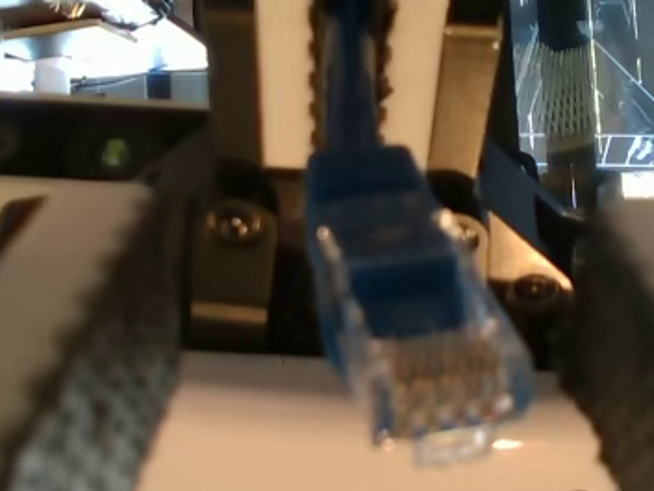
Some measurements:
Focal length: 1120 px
Query: Which has the larger distance to the camera, point 288,215 or point 619,151?
Result: Point 619,151
Query: Give the depth of point 86,84 relative to the camera. [cm]
Result: About 217.9cm
Query: Would point 612,41 be farther from the viewpoint than point 389,15? (Y/N)
Result: Y
Query: How far away from the viewer does point 553,273 sit, in cm?
Result: About 11.9cm
